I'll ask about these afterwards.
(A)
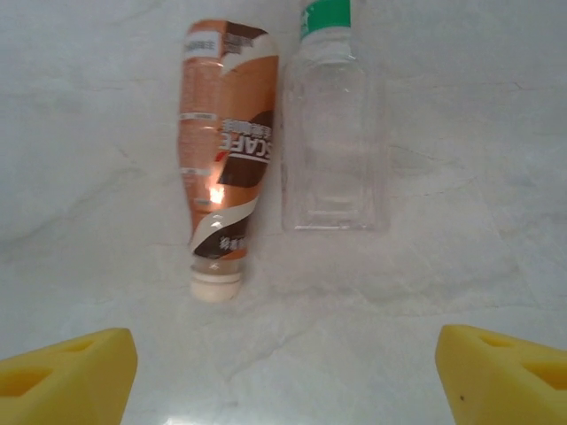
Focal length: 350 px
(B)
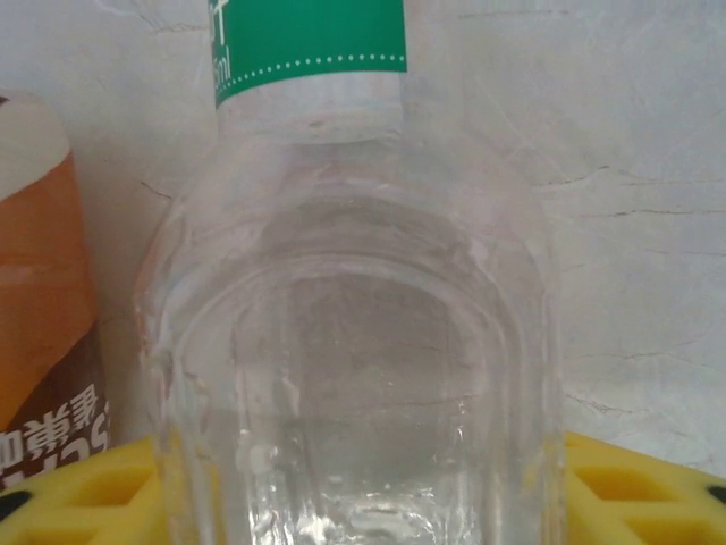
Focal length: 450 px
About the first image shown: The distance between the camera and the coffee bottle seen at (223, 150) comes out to 19.2cm.
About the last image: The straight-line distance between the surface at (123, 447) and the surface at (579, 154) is 11.2cm.
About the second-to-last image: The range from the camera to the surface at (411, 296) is 22.0cm.
